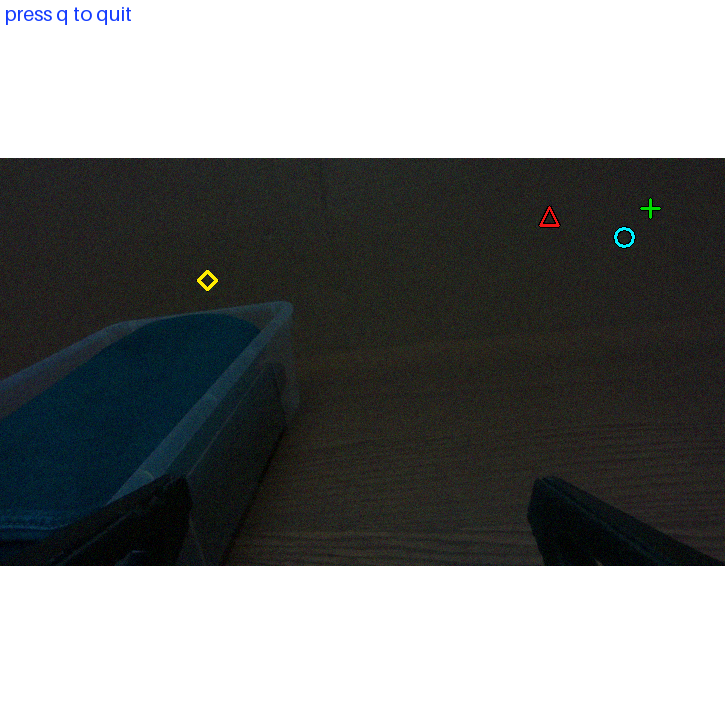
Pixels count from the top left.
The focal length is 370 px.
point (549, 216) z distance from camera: 54.1cm
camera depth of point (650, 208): 52.5cm
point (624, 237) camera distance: 54.3cm
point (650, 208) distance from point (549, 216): 13.9cm
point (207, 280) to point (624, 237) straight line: 66.4cm
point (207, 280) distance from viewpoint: 63.0cm
